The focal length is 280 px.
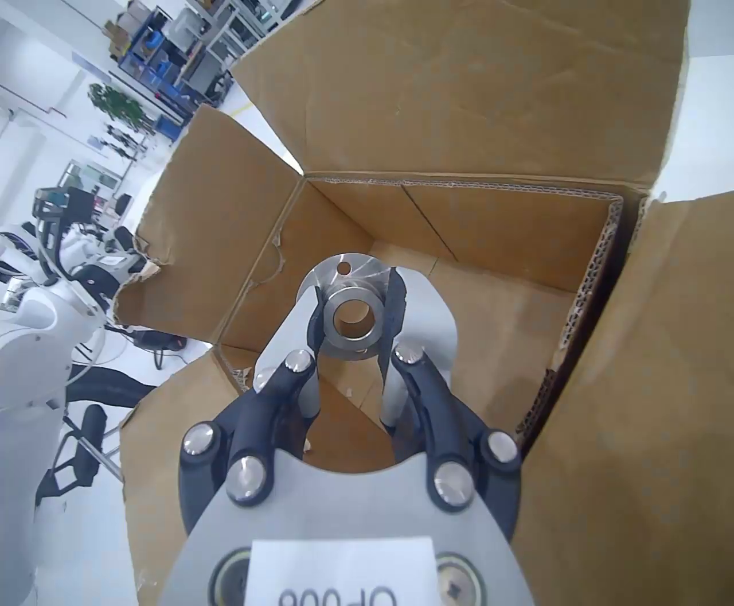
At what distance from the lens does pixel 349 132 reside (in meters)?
0.215

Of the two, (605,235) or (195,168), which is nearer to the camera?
(605,235)

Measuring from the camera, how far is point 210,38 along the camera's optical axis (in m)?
3.835

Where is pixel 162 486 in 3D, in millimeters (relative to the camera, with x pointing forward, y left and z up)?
(207, 153, -154)

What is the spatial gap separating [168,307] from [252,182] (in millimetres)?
157

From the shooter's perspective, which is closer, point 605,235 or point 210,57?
point 605,235

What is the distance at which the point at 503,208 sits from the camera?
0.604 feet

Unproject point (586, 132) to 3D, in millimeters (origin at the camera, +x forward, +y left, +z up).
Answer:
(114, -104, 72)

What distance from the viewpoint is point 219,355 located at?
0.303 meters

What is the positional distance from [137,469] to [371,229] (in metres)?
0.359

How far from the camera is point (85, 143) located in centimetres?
520.8

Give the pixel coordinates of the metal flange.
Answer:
[352, 312]

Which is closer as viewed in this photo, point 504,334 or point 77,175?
point 504,334

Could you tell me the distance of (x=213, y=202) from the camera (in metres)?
0.277

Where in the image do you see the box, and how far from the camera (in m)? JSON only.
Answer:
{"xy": [459, 217], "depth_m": 0.226}

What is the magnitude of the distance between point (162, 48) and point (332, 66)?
21.055 feet

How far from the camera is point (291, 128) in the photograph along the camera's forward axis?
0.855 ft

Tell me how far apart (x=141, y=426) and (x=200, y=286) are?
0.153m

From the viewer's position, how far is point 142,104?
16.203 ft
